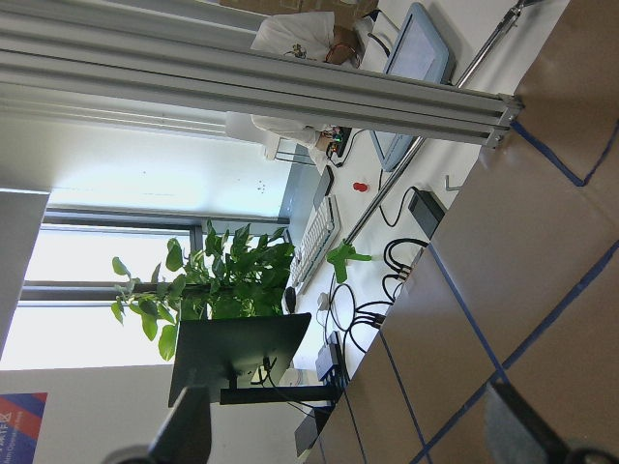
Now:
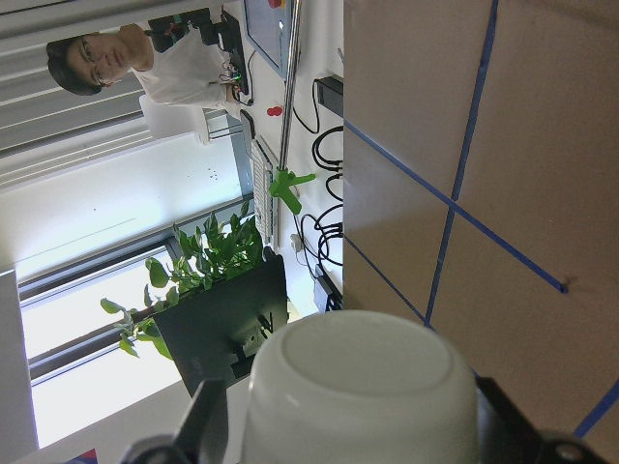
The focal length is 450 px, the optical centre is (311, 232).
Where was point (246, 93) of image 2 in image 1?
[339, 155]
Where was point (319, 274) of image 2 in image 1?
[333, 341]
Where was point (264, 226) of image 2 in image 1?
[299, 271]
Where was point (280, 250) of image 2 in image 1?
[304, 299]
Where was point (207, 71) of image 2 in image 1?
[310, 118]
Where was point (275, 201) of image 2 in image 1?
[320, 257]
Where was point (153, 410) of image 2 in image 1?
[115, 381]
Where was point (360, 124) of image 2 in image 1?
[442, 253]
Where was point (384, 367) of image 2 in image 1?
out of view
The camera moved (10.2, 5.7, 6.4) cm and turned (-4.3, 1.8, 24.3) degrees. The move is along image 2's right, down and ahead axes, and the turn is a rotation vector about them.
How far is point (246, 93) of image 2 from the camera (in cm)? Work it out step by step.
In image 1: (339, 155)
Lens distortion: small
With the camera's turn undone = (339, 155) rotated by (4.3, -1.8, -24.3) degrees = (284, 119)
Disparity in x = 284 - 246 = 38 px
Pixels from centre = 284 - 311 = -27 px
Depth = (focal length * move right - pixels from centre * move ahead) / disparity = (450 * 10.2 - (-27) * 6.4) / 38 = (4590 - (-172.8)) / 38 = 4762.8 / 38 = 125.3 cm
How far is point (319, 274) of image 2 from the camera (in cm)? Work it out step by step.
In image 1: (333, 341)
Lens distortion: small
With the camera's turn undone = (333, 341) rotated by (4.3, -1.8, -24.3) degrees = (354, 291)
Disparity in x = 354 - 319 = 35 px
Pixels from centre = 354 - 311 = 43 px
Depth = (focal length * move right - pixels from centre * move ahead) / disparity = (450 * 10.2 - 43 * 6.4) / 35 = (4590 - 275.2) / 35 = 4314.8 / 35 = 123.3 cm
